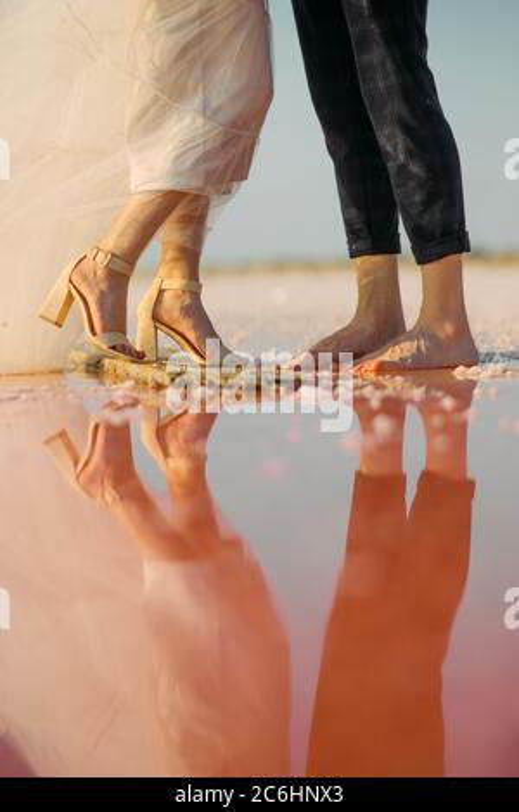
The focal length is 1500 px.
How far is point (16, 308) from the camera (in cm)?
287.5
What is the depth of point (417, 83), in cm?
257.1
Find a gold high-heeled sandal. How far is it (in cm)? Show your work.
Position in the image: (73, 296)
Edges: (73, 263), (108, 356)
Apparent size = √((108 - 73)² + (356 - 263)²) = 99 px
True size ≈ 18.0 cm
Distance = focal length · true size / apparent size = 1500 · 18.0 / 99 = 272.7 cm
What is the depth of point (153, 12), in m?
2.571
